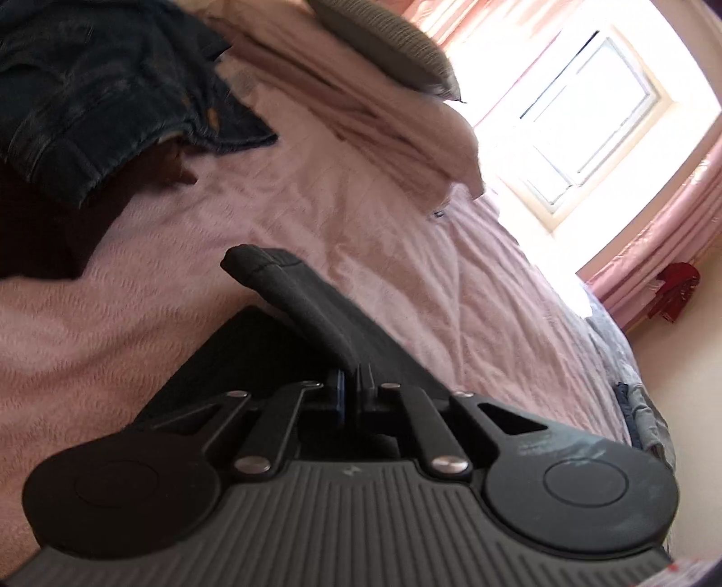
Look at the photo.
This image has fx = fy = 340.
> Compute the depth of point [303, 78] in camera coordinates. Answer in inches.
23.0 in
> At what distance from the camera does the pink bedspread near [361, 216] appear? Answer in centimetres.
44.6 cm
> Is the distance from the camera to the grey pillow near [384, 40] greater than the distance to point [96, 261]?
yep
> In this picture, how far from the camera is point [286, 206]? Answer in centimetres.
37.4 cm
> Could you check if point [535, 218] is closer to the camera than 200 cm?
nope
